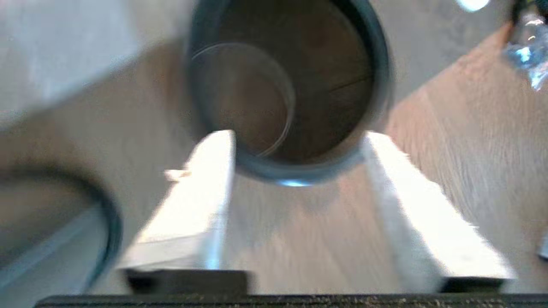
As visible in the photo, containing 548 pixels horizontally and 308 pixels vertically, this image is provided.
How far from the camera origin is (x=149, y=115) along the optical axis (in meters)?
0.53

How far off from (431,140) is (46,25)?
0.80 metres

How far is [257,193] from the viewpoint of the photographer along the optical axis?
58.3cm

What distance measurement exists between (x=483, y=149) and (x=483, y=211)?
15.6cm

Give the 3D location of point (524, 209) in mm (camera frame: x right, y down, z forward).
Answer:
(640, 140, 701)

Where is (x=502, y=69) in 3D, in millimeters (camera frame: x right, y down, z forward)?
(578, -218, 693)

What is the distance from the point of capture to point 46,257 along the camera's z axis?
1.525ft

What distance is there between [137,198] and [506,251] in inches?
33.94

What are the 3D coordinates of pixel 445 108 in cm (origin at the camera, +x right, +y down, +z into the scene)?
(41.0, -11.3, 65.7)

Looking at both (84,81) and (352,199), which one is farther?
(352,199)

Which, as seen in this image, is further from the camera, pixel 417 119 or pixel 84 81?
pixel 417 119

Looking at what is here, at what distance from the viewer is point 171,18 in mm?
545

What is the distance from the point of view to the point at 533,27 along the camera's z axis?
69.2cm

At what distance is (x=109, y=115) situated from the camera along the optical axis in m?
0.50

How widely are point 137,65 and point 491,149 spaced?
832mm

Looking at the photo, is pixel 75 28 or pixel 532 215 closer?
pixel 75 28

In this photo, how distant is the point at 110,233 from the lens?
0.51 metres

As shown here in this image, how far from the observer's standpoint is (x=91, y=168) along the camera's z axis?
0.49 meters

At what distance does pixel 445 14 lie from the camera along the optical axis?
65.4cm

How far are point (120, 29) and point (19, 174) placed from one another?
0.30 metres

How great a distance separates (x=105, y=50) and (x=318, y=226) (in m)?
0.55
